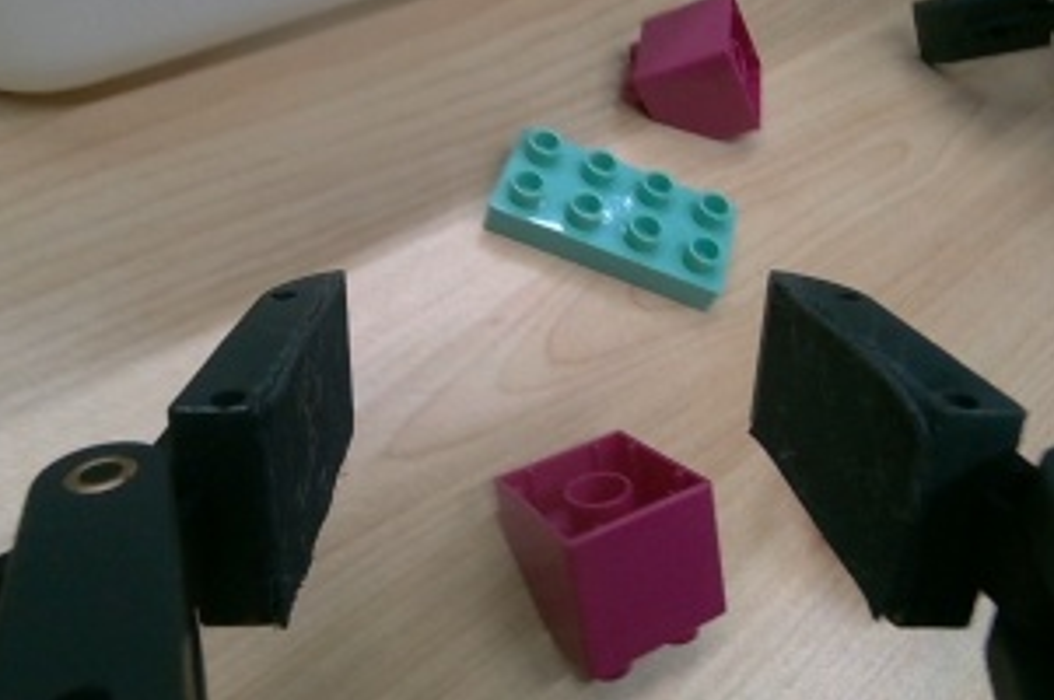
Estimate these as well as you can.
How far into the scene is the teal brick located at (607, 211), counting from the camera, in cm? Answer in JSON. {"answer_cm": 20.0}
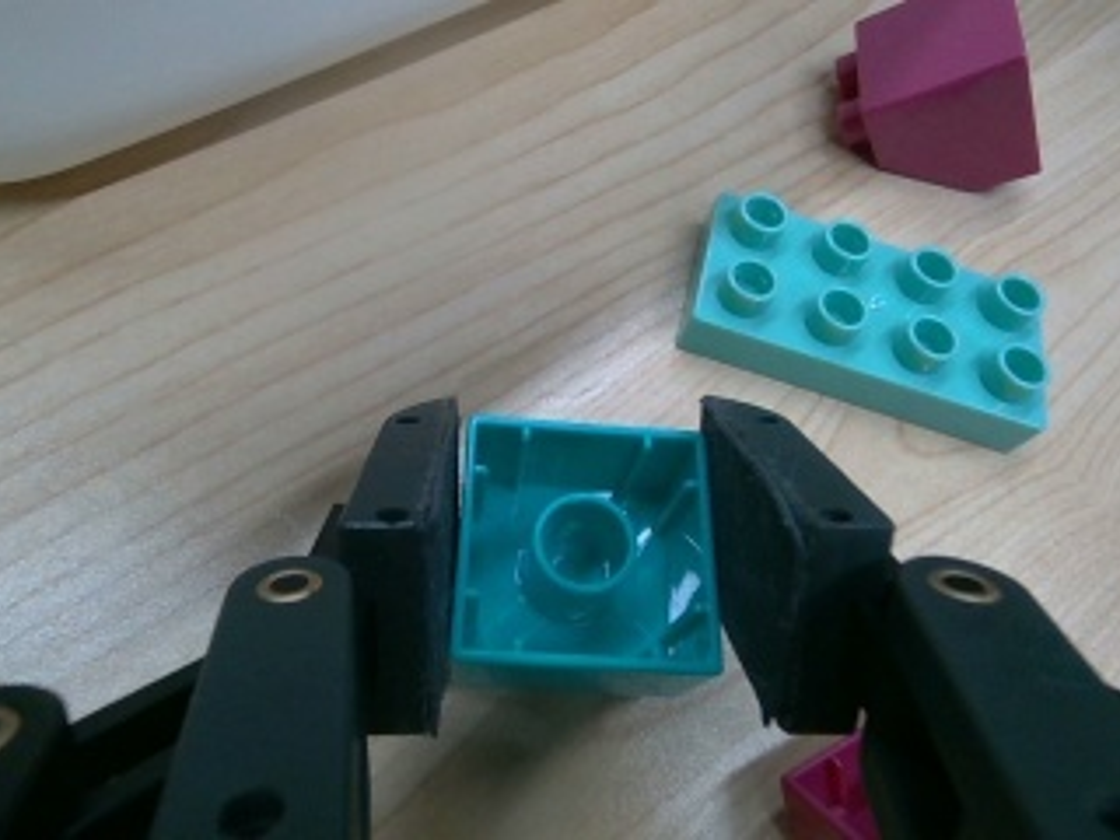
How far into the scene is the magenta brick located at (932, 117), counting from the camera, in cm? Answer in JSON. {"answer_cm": 15.3}
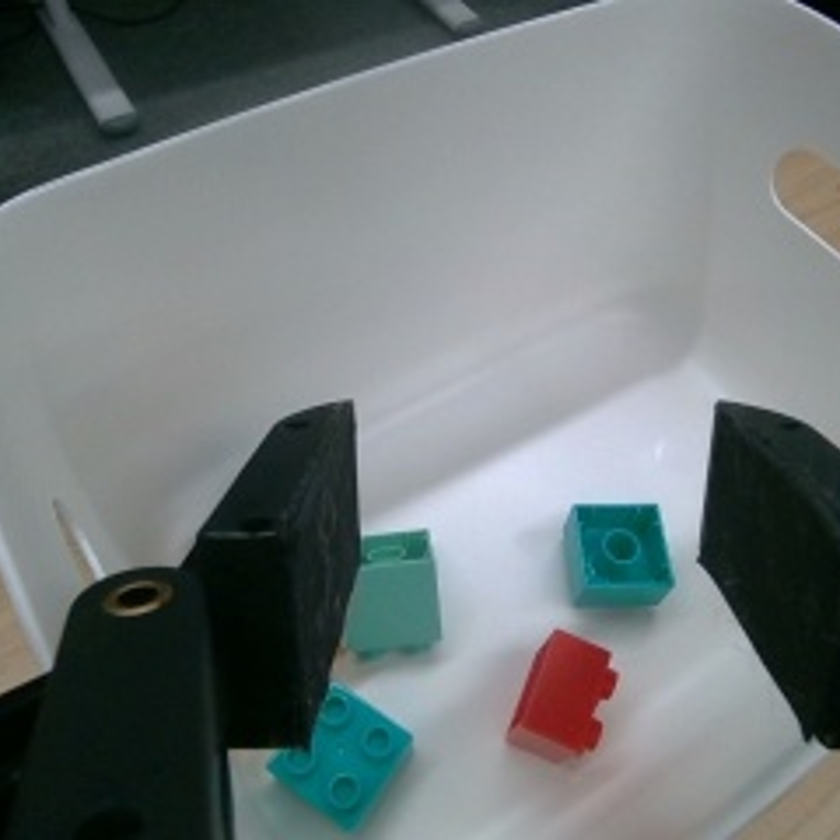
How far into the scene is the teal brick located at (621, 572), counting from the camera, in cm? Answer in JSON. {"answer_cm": 26.0}
